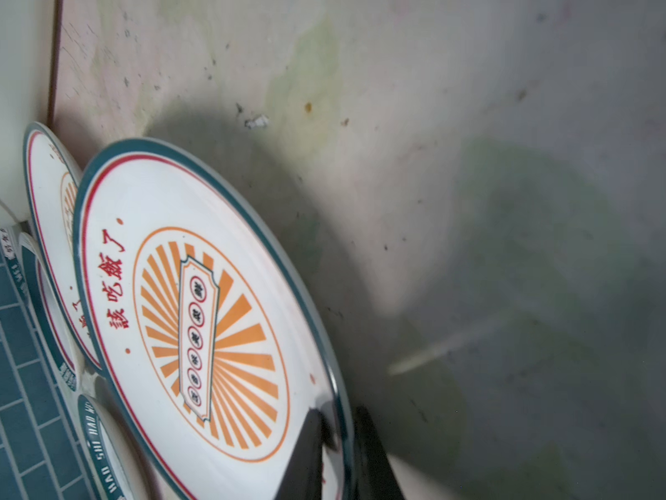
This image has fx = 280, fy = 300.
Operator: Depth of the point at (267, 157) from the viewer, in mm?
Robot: about 97 mm
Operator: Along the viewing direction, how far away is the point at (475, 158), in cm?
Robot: about 6 cm
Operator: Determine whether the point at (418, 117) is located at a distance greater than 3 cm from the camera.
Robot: yes
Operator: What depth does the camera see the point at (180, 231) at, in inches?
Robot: about 5 in
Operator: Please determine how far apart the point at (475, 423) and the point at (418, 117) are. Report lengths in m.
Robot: about 0.07 m
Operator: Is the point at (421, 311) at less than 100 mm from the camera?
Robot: yes
